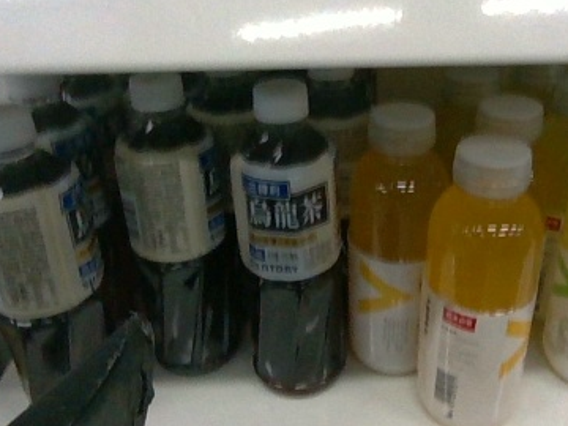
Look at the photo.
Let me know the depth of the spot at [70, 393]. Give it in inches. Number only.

3.3

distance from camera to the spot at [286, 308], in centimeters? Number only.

38.6

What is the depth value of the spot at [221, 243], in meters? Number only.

0.411

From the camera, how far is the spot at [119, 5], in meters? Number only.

0.191

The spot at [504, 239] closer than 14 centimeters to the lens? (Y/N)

N

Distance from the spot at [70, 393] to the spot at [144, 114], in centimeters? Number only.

30.0

